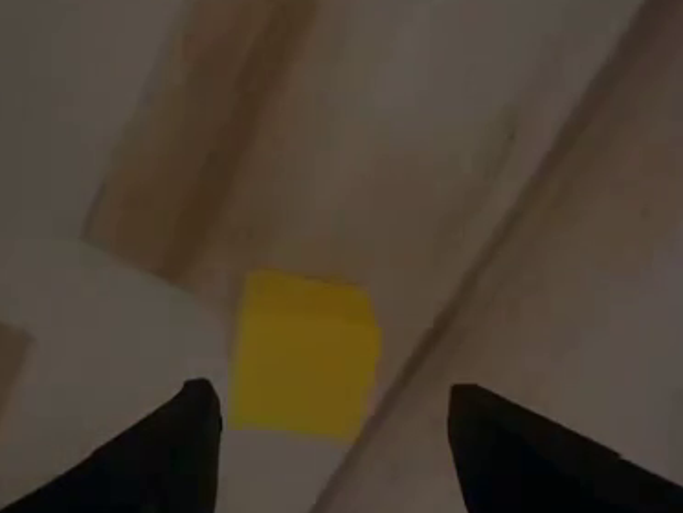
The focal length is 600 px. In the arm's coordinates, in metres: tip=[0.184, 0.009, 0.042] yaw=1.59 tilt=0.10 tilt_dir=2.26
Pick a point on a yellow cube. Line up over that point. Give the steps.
Yellow cube: pixel (309, 333)
Spot straight below the gripper: (329, 370)
Offset right in the picture ≈ -0.005 m
Offset up in the picture ≈ 0.008 m
Picture right, in the arm's axes = (cos(yaw), sin(yaw)) = (cos(1.59), sin(1.59)) = (-0.019, 1.000)
Picture up, in the arm's axes = (-sin(yaw), cos(yaw)) = (-1.000, -0.019)
Move = offset right × picture right + offset up × picture up = -0.005 × (-0.019, 1.000) + 0.008 × (-1.000, -0.019) = (-0.008, -0.005) m
New position = tip + move = (0.184, 0.009) + (-0.008, -0.005) = (0.176, 0.004) m
Distance to move = √((-0.008)² + (-0.005)²) = 0.009 m
Lined up before moving (within 0.02 m)? 0.009 < 0.02, so yes
